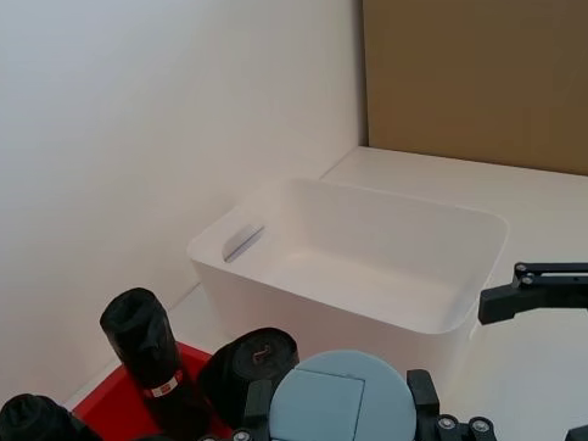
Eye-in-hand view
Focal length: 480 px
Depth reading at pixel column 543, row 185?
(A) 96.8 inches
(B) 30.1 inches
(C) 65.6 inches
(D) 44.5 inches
B
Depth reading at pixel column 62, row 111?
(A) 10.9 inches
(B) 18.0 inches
B
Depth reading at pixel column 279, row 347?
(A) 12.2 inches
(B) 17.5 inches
A
